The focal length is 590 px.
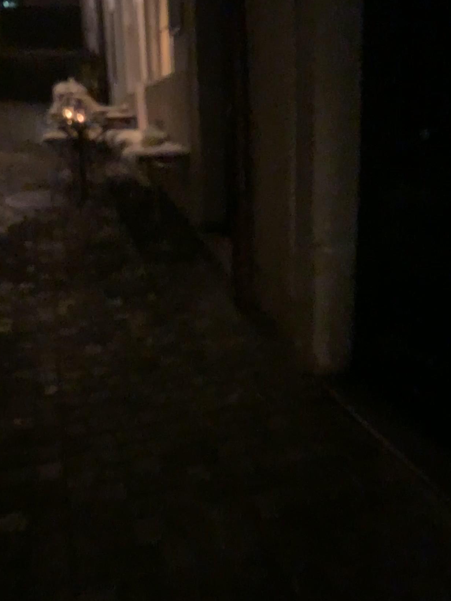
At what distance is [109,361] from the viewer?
2666 mm

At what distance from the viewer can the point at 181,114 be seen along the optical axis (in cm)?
465

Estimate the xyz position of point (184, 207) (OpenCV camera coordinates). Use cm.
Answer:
(-34, -76, 484)

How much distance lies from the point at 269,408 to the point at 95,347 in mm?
947

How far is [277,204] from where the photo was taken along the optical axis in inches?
109

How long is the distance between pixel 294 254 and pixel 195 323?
772mm

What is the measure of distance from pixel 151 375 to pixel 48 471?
27.5 inches

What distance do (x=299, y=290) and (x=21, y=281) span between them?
1916 mm

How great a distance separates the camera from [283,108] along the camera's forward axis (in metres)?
2.61

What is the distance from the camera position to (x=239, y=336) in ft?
9.42

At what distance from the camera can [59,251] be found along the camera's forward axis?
4.15 meters

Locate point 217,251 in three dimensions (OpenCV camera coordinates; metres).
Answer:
(-0.06, -0.33, 3.93)

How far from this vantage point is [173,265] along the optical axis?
3.82m

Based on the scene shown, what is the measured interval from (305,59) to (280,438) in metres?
1.40

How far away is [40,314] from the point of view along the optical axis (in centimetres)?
313

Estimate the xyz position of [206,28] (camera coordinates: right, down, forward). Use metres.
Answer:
(-0.10, -1.36, 2.98)

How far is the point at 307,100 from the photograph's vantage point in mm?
2252
